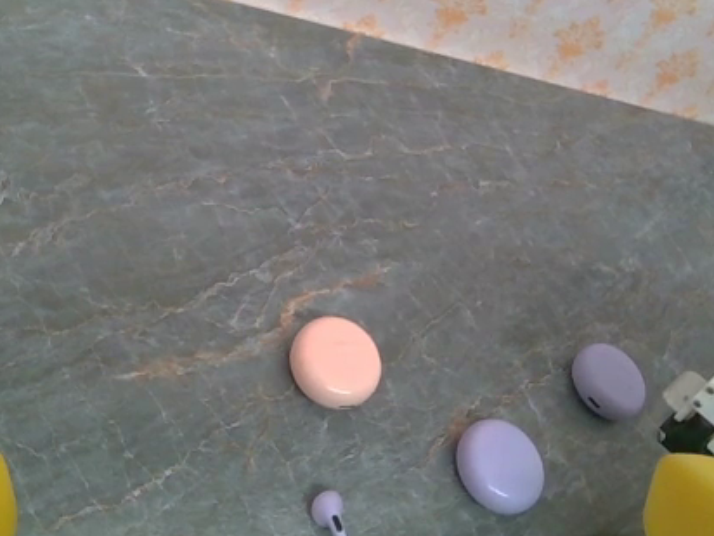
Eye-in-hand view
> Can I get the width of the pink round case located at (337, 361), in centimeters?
4.9
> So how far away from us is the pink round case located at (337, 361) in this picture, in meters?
0.349
